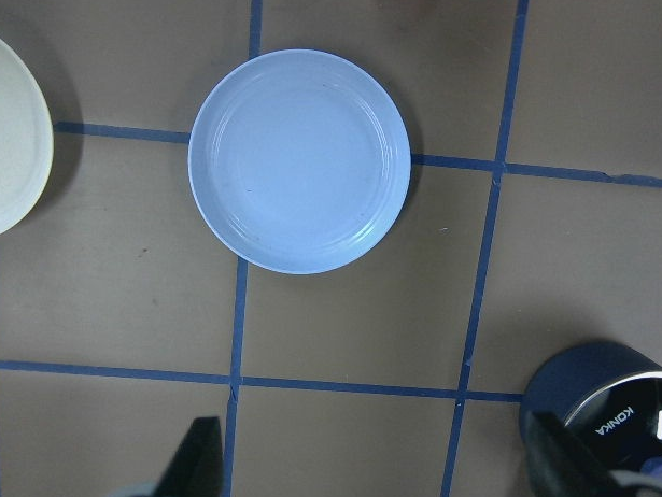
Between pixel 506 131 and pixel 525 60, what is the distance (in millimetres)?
67

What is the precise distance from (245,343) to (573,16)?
1.461 feet

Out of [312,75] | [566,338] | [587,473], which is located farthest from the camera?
[566,338]

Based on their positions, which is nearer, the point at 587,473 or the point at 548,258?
the point at 587,473

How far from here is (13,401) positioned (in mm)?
519

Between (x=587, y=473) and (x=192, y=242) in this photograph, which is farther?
(x=192, y=242)

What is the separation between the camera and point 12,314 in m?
0.50

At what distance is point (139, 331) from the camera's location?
0.51m

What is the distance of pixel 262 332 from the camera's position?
20.24 inches

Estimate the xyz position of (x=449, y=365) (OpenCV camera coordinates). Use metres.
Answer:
(0.125, 0.124, 0.530)

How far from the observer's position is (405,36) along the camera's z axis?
1.502ft

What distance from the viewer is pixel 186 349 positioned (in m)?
0.51

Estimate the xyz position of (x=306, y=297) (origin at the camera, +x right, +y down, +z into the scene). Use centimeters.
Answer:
(-2.5, 5.0, 50.8)

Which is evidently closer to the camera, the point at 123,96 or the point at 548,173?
the point at 123,96

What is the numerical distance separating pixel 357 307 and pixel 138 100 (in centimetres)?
28.8

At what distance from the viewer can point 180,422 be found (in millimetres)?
532

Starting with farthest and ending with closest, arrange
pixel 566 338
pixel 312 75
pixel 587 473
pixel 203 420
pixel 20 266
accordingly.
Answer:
pixel 566 338 > pixel 20 266 > pixel 312 75 > pixel 203 420 > pixel 587 473

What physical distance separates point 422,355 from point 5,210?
0.43 meters

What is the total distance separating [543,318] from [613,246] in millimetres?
101

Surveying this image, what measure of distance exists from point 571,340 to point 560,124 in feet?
0.74

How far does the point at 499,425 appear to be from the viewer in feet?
1.79

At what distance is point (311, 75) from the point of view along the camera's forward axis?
0.45 meters

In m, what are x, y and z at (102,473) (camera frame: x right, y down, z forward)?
(-0.246, 0.243, 0.541)
